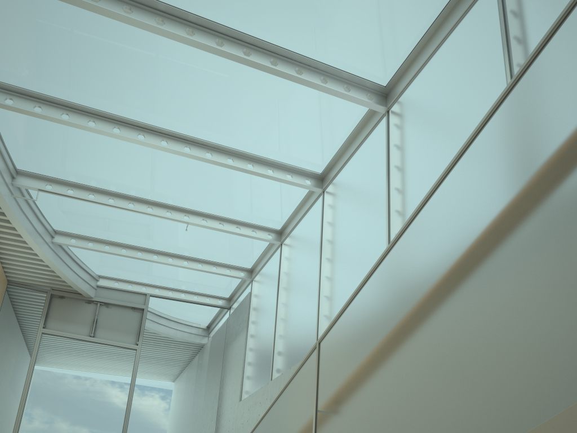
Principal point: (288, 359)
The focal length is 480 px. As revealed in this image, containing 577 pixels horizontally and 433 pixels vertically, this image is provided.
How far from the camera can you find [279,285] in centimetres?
840

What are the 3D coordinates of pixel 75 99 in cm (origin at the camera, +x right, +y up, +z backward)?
(-260, 317, -584)

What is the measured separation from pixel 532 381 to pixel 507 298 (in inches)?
9.7

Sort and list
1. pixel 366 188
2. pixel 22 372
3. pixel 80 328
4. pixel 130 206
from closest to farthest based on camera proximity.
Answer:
pixel 366 188 → pixel 130 206 → pixel 22 372 → pixel 80 328

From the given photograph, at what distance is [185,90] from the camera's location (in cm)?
569

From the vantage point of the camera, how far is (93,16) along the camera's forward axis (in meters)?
4.81

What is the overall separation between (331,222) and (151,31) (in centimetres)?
307

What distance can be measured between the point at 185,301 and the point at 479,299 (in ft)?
34.3

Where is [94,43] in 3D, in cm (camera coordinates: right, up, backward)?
(-207, 337, -510)

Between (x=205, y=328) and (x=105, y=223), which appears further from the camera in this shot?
(x=205, y=328)

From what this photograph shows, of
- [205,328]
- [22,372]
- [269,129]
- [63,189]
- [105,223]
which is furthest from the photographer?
[205,328]

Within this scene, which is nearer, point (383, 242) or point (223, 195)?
point (383, 242)

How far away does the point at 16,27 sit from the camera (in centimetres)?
494

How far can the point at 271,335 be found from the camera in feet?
27.2

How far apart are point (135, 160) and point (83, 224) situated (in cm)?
230

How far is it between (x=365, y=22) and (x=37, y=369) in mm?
8426

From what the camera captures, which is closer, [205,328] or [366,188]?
[366,188]

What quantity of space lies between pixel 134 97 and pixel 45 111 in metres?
1.10

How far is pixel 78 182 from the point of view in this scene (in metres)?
7.43

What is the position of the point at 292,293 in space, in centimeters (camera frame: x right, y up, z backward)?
(6, 107, -769)

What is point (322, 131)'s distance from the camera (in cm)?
631

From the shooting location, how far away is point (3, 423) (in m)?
9.21

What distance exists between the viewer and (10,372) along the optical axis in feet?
31.2
